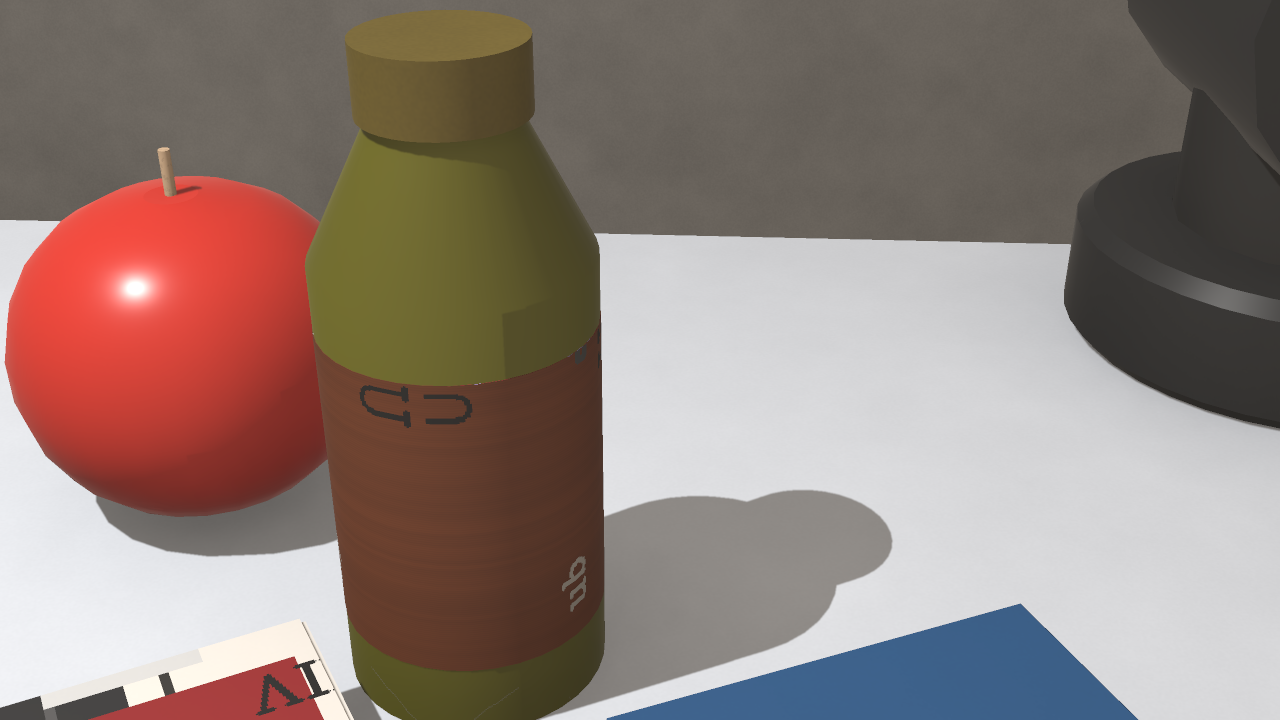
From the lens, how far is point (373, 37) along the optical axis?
22.9 centimetres

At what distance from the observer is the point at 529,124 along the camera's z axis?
0.239 metres

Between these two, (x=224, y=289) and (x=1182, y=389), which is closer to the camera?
(x=224, y=289)

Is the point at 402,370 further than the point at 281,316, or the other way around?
the point at 281,316

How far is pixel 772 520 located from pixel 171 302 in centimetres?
14.0

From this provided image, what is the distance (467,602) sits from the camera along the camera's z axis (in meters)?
0.254

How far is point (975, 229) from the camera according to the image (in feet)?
1.953

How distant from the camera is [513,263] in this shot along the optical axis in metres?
0.230

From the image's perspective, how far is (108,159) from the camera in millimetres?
602

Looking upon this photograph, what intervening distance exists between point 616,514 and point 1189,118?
0.647 feet

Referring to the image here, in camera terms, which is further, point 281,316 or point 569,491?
point 281,316

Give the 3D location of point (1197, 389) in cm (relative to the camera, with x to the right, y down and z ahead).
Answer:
(14.4, 0.8, 36.9)

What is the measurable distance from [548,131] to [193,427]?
316mm

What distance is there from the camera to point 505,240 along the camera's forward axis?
0.751 feet

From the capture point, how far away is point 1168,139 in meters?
0.572

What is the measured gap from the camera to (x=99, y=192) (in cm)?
60.9

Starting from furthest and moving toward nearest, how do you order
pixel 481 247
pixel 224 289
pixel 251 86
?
pixel 251 86 → pixel 224 289 → pixel 481 247

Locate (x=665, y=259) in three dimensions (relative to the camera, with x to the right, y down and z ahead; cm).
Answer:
(0.8, -3.2, 45.6)

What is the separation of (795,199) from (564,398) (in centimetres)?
36.5

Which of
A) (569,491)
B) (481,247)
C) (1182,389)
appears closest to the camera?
(481,247)

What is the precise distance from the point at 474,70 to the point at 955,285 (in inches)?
9.92

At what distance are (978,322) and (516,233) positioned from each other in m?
0.222

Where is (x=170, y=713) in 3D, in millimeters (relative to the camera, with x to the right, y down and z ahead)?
(-80, 60, 244)
